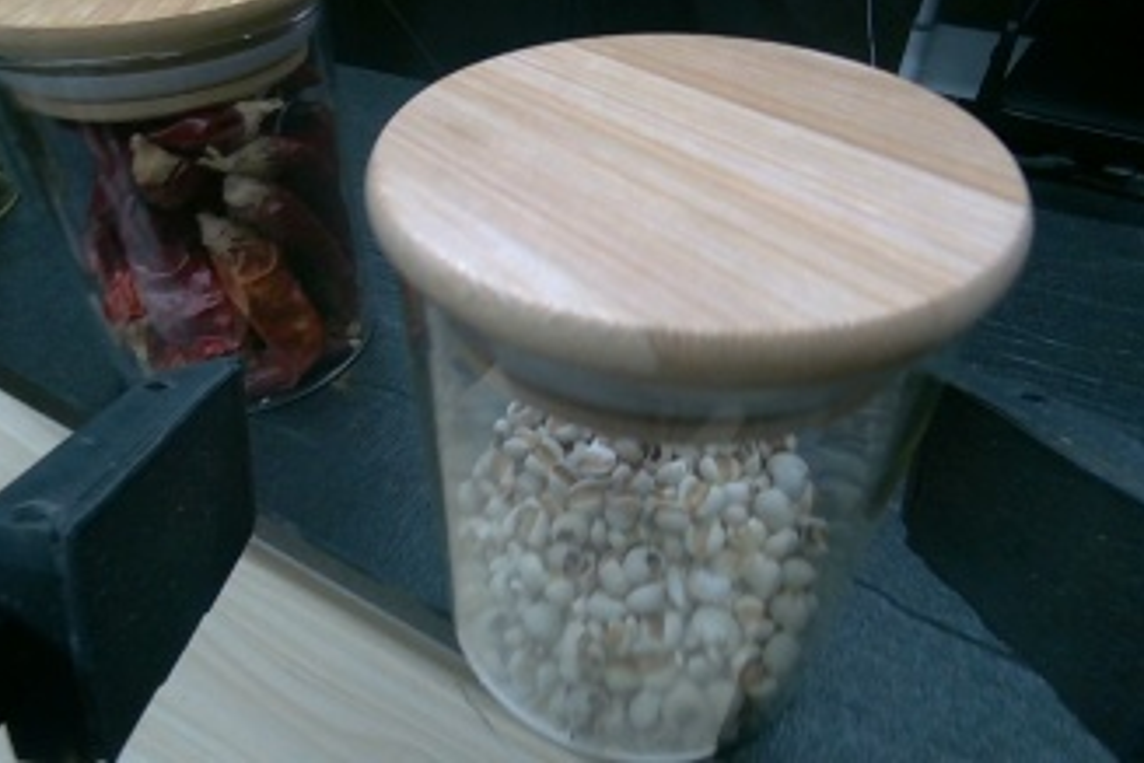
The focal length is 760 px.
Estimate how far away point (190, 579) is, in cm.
7.9
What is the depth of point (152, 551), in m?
0.07
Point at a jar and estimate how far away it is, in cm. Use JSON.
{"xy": [701, 222], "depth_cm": 6.9}
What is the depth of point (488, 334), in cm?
6.6
